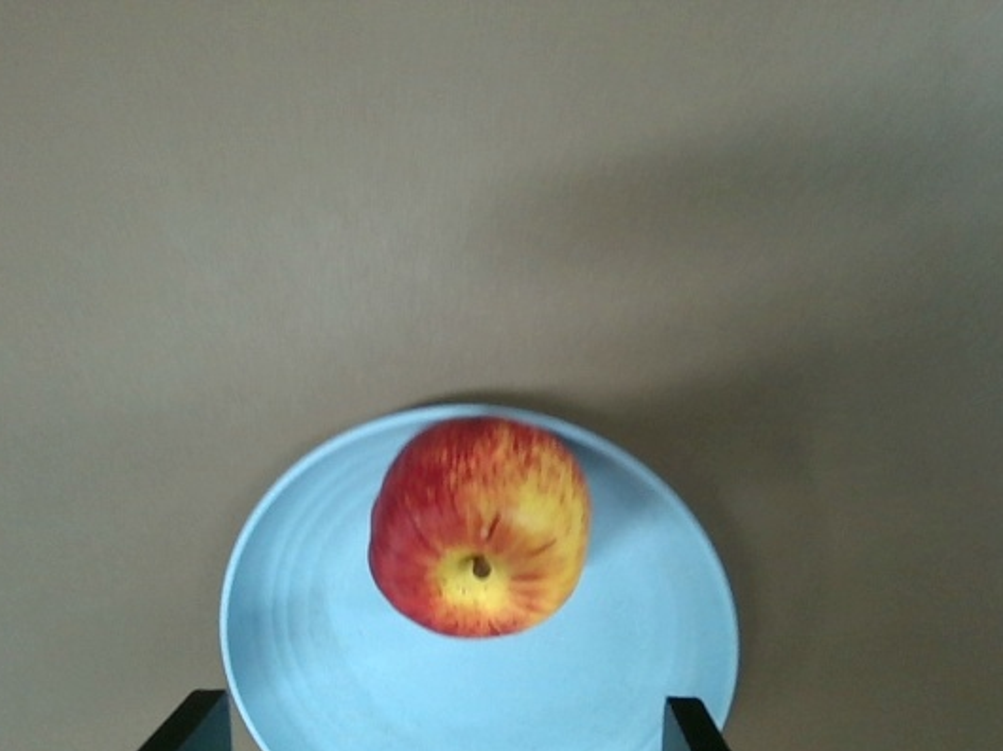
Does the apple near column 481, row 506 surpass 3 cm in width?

yes

